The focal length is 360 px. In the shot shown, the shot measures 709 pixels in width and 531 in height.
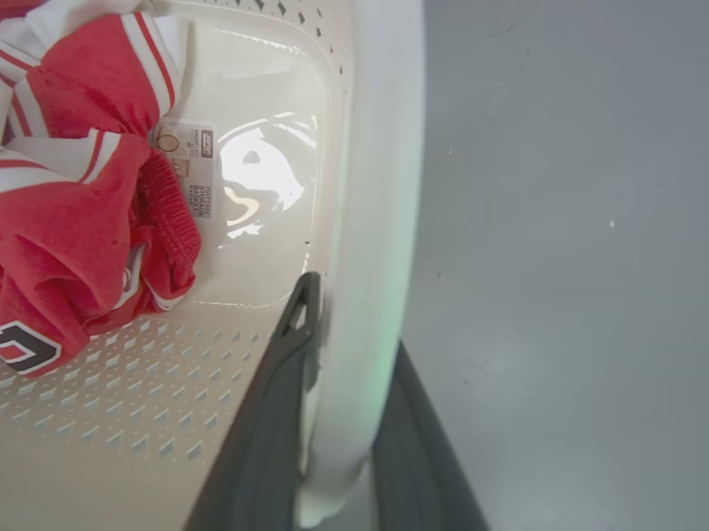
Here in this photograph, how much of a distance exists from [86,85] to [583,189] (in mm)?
282

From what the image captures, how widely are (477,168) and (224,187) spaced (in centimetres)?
15.8

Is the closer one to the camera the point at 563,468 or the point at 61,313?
the point at 61,313

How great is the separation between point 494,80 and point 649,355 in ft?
0.669

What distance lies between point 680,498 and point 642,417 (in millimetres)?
86

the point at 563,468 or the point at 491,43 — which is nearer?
the point at 491,43

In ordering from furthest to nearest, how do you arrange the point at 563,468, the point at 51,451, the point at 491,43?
the point at 563,468, the point at 491,43, the point at 51,451

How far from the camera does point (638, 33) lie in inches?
7.67

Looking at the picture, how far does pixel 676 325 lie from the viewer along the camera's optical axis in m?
0.241

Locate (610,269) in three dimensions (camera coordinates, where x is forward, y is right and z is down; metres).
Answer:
(0.232, 0.156, 0.002)

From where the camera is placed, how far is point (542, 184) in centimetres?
21.9

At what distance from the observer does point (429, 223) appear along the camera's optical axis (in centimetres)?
23.2

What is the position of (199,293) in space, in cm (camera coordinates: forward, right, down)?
(24.5, -10.7, 1.9)

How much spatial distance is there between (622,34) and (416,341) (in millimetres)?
210

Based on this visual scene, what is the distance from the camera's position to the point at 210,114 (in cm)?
22.1

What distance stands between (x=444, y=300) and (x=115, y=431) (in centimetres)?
19.7

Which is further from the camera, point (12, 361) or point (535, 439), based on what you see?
point (535, 439)

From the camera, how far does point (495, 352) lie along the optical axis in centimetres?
25.4

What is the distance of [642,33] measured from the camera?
0.639 feet

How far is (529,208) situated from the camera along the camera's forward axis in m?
0.224

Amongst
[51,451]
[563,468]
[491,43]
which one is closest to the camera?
[51,451]

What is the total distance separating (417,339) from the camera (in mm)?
254

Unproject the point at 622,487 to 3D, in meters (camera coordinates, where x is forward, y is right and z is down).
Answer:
(0.281, 0.202, 0.168)
